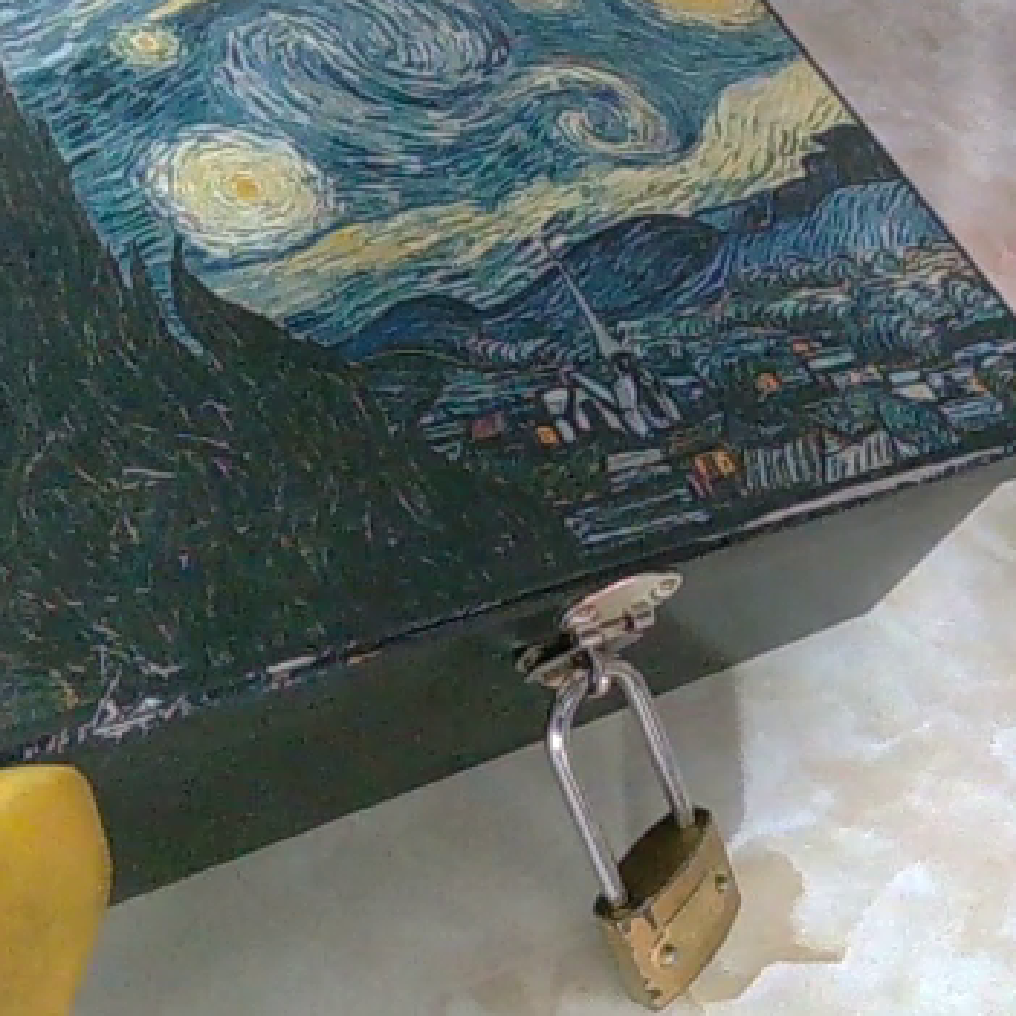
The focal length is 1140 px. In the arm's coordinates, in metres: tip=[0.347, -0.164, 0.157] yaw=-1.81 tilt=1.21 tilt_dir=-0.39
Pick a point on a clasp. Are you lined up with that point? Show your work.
Clasp: pixel (597, 626)
Where the gripper would land if it went straight down: (478, 1007)
Gap right in the picture: about 0.016 m
Gap up in the picture: about 0.062 m
Picture right, in the arm's axes = (cos(yaw), sin(yaw)) = (cos(-1.81), sin(-1.81)) = (-0.237, -0.972)
Picture up, in the arm's axes = (-sin(yaw), cos(yaw)) = (0.972, -0.237)
Move = gap right * picture right + gap up * picture up = 0.016 * (-0.237, -0.972) + 0.062 * (0.972, -0.237) = (0.056, -0.030) m
New position = tip + move = (0.347, -0.164) + (0.056, -0.030) = (0.403, -0.194) m
Length of the move = sqrt(0.056^2 + (-0.030)^2) = 0.064 m
Lined up (within 0.02 m)? 0.064 >= 0.02, so no
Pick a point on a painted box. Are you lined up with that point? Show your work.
Painted box: pixel (334, 293)
Where the gripper would land if it went straight down: (478, 1007)
Gap right in the picture: about -0.038 m
Gap up in the picture: about 0.106 m
Picture right, in the arm's axes = (cos(yaw), sin(yaw)) = (cos(-1.81), sin(-1.81)) = (-0.237, -0.972)
Picture up, in the arm's axes = (-sin(yaw), cos(yaw)) = (0.972, -0.237)
Move = gap right * picture right + gap up * picture up = -0.038 * (-0.237, -0.972) + 0.106 * (0.972, -0.237) = (0.112, 0.012) m
New position = tip + move = (0.347, -0.164) + (0.112, 0.012) = (0.459, -0.152) m
Length of the move = sqrt(0.112^2 + 0.012^2) = 0.113 m
Lined up (within 0.02 m)? 0.113 >= 0.02, so no
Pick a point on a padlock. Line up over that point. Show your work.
Padlock: pixel (670, 901)
Where the gripper would land if it went straight down: (478, 1007)
Gap right in the picture: about 0.049 m
Gap up in the picture: about 0.037 m
Picture right, in the arm's axes = (cos(yaw), sin(yaw)) = (cos(-1.81), sin(-1.81)) = (-0.237, -0.972)
Picture up, in the arm's axes = (-sin(yaw), cos(yaw)) = (0.972, -0.237)
Move = gap right * picture right + gap up * picture up = 0.049 * (-0.237, -0.972) + 0.037 * (0.972, -0.237) = (0.024, -0.056) m
New position = tip + move = (0.347, -0.164) + (0.024, -0.056) = (0.371, -0.220) m
Length of the move = sqrt(0.024^2 + (-0.056)^2) = 0.061 m
Lined up before moving (within 0.02 m)? 0.061 >= 0.02, so no
